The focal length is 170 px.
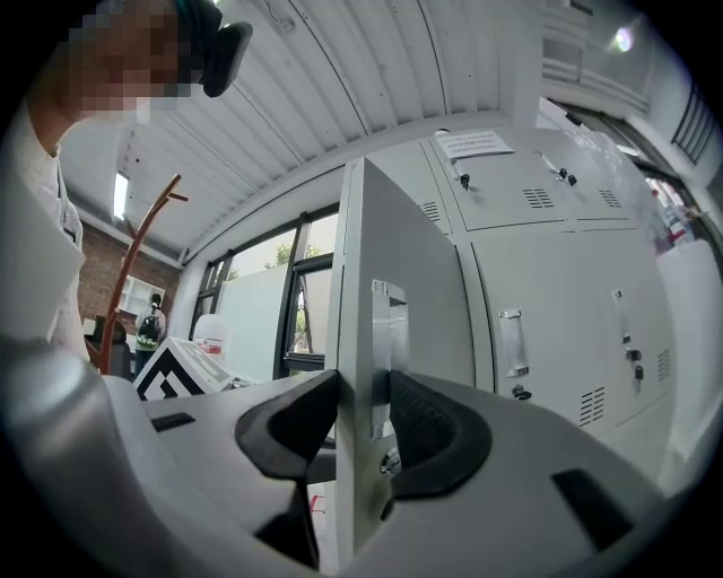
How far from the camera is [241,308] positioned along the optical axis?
5.845ft

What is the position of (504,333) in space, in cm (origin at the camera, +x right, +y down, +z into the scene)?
(23.5, 8.0, 23.4)

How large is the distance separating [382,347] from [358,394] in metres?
0.034

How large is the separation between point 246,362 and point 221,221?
204.2 centimetres

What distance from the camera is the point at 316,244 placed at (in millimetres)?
1663

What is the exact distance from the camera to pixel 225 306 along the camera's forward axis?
6.442ft

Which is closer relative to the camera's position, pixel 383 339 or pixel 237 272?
pixel 383 339

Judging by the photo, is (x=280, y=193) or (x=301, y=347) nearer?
(x=301, y=347)

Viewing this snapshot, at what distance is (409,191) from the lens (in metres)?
0.416

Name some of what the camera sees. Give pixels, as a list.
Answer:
- metal handle plate (386, 329)
- door (407, 272)

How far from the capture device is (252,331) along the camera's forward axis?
157.8 cm

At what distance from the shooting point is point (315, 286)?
1.524 m

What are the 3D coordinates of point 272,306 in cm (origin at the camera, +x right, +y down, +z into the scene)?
(-90.3, 20.1, 156.0)

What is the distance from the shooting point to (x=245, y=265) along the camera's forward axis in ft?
6.929

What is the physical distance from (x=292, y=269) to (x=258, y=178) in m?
1.240

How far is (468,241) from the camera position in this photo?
1.023ft

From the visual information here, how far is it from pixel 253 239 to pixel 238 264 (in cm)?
44.9
